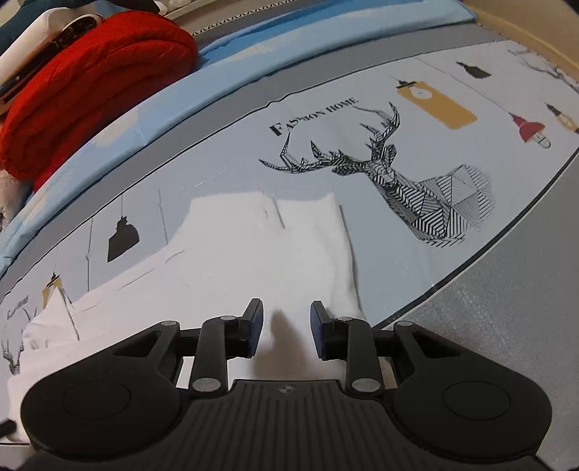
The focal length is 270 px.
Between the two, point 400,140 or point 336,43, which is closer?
point 400,140

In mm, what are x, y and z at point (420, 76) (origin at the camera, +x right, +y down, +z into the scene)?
(203, -251, 319)

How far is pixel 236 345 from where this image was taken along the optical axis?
0.093 meters

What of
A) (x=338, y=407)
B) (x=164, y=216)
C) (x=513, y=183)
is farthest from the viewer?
(x=164, y=216)

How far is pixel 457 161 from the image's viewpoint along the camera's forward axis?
23.1cm

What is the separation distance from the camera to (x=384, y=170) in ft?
0.806

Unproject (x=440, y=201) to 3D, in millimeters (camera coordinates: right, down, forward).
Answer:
(138, -37, 214)

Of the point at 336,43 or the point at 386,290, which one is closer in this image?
the point at 386,290

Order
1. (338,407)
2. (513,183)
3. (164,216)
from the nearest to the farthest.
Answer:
1. (338,407)
2. (513,183)
3. (164,216)

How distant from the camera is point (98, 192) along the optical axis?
1.218ft

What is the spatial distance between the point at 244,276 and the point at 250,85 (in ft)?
1.121

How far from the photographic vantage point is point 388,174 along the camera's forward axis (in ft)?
0.795

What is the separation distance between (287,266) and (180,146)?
26.2 centimetres

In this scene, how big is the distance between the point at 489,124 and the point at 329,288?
29.1 cm

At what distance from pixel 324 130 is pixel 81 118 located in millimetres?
558

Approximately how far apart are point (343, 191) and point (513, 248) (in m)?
0.168

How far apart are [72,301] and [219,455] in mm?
355

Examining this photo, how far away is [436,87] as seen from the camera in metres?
0.298

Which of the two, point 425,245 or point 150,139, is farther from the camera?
point 150,139

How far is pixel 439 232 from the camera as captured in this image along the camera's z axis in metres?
0.201

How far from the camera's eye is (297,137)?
0.299 meters

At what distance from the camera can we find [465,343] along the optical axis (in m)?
0.153

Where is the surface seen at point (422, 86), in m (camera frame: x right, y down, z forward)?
(0.194, -0.222, 0.305)
